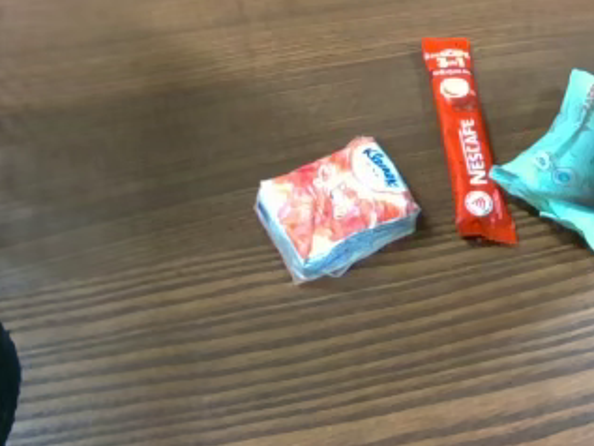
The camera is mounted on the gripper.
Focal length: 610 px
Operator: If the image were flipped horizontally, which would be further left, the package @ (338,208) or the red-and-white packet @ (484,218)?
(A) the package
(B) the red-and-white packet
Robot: (B)
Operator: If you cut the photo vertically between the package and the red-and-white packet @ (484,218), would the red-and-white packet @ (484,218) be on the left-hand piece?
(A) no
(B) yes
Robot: (A)
